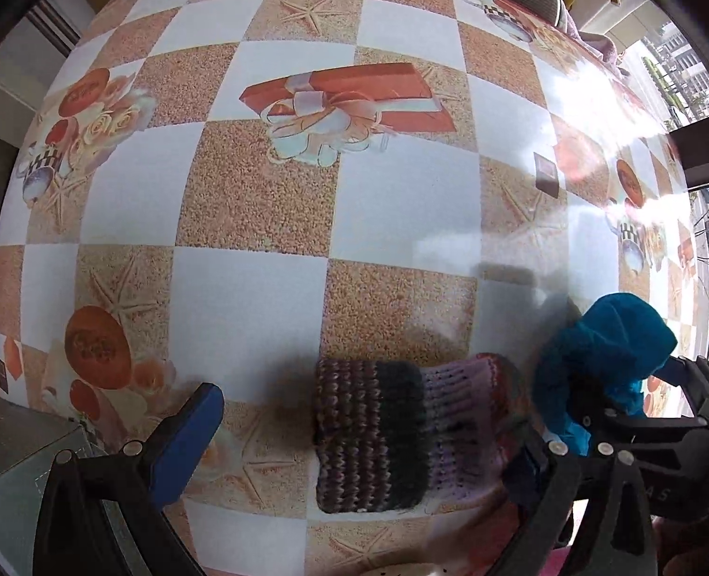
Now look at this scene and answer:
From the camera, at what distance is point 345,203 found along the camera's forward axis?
115 mm

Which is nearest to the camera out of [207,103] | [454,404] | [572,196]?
[454,404]

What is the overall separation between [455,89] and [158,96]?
16.2 cm

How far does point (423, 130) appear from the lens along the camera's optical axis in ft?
0.40

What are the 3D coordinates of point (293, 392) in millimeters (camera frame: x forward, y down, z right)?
(110, 42, -25)

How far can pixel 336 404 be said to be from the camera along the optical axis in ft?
0.30

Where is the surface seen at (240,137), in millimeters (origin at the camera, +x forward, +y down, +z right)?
(110, -68, -50)

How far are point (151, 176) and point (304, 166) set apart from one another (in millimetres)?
74

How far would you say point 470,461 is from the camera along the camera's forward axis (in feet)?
0.25

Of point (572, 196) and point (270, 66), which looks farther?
point (572, 196)

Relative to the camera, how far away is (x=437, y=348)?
0.12 metres

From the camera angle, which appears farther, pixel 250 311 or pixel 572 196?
pixel 572 196

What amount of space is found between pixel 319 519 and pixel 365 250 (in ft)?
0.43

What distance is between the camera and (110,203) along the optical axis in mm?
100

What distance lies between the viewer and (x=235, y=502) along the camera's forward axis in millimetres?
104

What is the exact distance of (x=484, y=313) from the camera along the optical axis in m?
0.12

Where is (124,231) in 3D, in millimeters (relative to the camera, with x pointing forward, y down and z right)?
(102, -28, -106)

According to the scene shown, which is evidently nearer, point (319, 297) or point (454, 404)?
point (454, 404)

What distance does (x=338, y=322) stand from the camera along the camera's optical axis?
114 millimetres

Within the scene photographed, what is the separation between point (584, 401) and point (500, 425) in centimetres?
6.5

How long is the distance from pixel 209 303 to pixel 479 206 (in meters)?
0.13

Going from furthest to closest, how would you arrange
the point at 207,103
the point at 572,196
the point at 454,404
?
the point at 572,196 → the point at 207,103 → the point at 454,404

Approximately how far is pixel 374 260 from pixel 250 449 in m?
0.10
